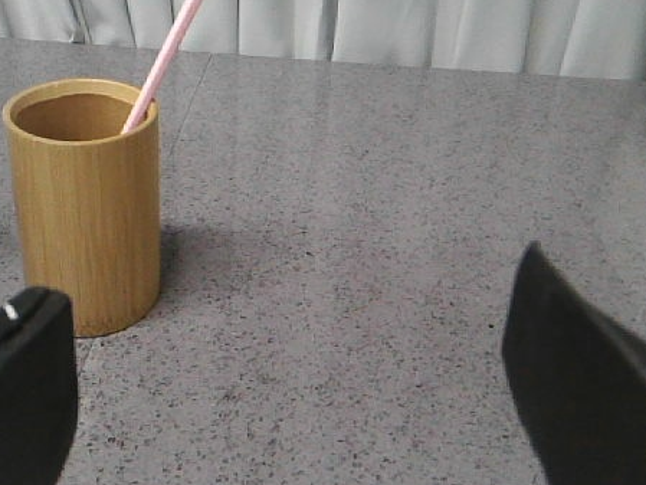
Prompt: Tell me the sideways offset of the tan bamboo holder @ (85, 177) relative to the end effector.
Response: 10.1 centimeters left

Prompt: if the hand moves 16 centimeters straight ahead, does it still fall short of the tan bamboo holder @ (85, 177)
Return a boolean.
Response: true

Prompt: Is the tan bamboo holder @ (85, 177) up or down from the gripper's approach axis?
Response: down

